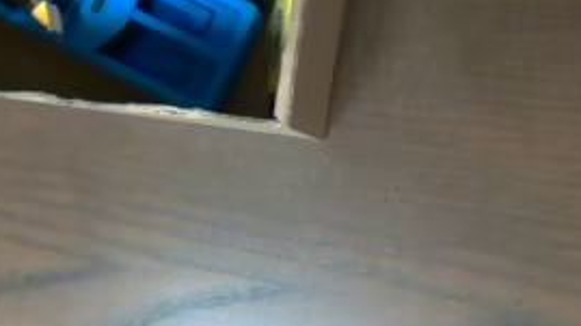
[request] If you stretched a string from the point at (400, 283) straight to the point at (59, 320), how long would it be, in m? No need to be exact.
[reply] Best guess: 0.16 metres.
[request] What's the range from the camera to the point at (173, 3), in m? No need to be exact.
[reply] 0.30 metres or so.
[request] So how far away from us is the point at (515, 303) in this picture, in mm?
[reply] Depth: 300 millimetres.
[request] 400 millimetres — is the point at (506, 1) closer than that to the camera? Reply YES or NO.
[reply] YES
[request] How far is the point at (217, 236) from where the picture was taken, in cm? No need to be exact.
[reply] About 32 centimetres from the camera.
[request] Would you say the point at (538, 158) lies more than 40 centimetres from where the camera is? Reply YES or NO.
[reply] NO
